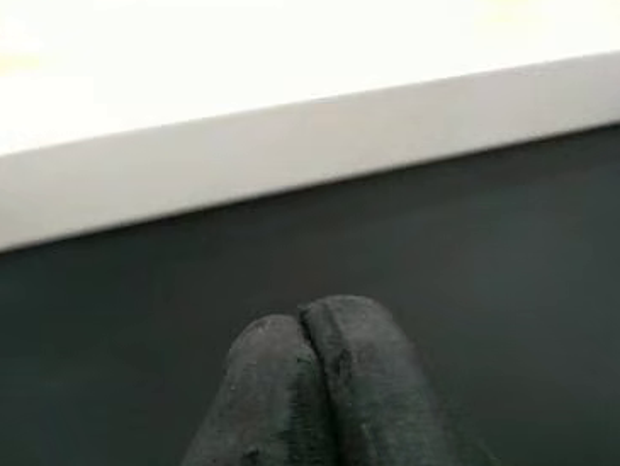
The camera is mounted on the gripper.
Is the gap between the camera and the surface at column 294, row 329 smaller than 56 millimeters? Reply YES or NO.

NO

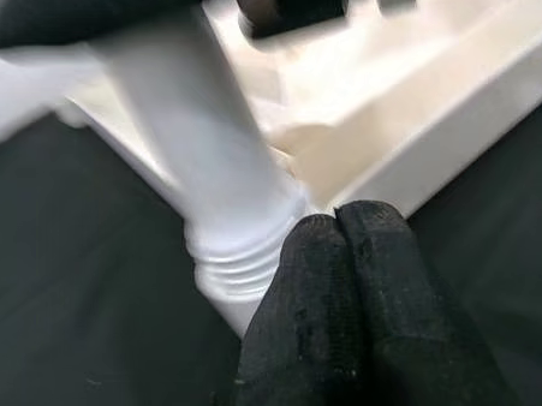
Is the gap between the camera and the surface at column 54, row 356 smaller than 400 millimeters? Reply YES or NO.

YES

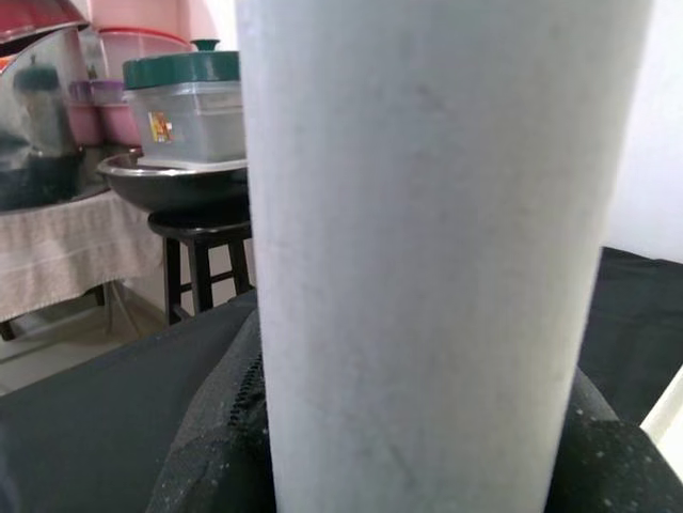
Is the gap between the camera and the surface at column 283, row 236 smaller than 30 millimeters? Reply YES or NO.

NO

